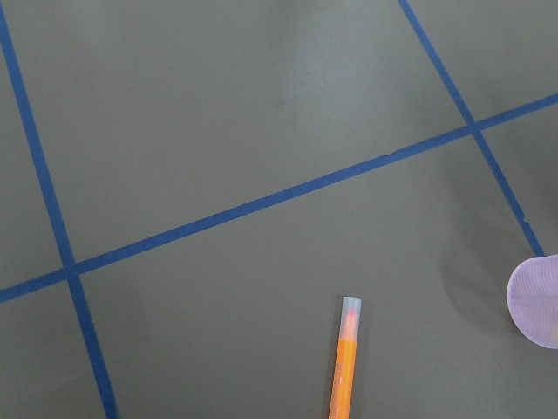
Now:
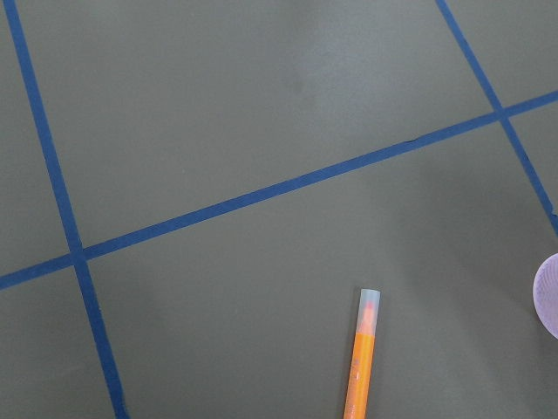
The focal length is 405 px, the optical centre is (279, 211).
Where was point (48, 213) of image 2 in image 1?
[41, 230]
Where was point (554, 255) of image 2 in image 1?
[526, 261]
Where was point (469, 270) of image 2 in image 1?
[445, 276]
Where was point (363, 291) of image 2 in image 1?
[345, 298]
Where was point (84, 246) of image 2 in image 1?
[76, 261]
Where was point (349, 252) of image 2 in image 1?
[331, 262]
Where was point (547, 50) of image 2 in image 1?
[517, 66]
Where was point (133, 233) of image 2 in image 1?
[124, 247]
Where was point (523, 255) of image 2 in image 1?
[496, 261]
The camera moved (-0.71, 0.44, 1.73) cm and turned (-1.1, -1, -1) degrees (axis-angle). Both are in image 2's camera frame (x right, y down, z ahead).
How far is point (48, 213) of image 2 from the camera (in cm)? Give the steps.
Match in image 1: (41, 230)
Lens distortion: small
Without the rotation = (41, 230) rotated by (1.1, 1, 1) degrees = (50, 218)
Disparity in y = 218 - 213 = 5 px, too small to triangulate
Estimated depth ≈ 33.2 cm
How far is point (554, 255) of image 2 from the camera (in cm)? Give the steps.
Match in image 1: (526, 261)
Lens distortion: small
Without the rotation = (526, 261) rotated by (1.1, 1, 1) degrees = (534, 258)
Disparity in x = 534 - 554 = -20 px
Pixels from centre = 534 - 279 = 255 px
Depth = (focal length · move right - pixels from centre · move ahead) / disparity = (405 · (-0.71) - 255 · 1.73) / (-20) = (-287.55 - 441.15) / (-20) = -728.7 / (-20) = 36.4 cm
